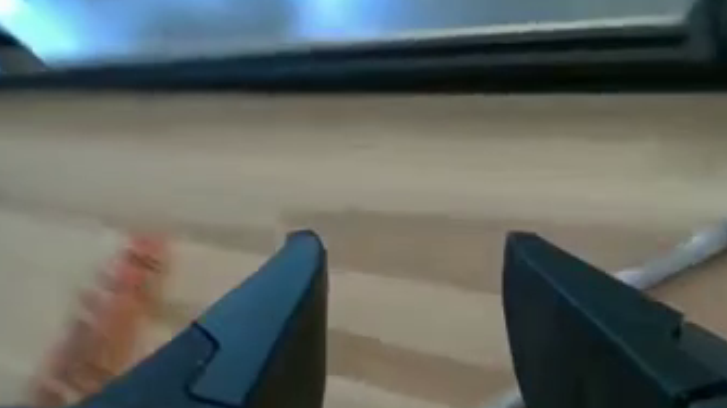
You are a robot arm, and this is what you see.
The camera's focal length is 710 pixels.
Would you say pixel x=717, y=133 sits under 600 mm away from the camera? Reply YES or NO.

YES

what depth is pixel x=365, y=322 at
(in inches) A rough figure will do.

It's roughly 11 in from the lens.

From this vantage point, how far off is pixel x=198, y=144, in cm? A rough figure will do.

41 cm, roughly.

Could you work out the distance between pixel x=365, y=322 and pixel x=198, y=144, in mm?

Looks like 172 mm.

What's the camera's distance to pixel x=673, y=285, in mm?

That's 241 mm.

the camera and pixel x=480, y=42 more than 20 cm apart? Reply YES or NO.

YES

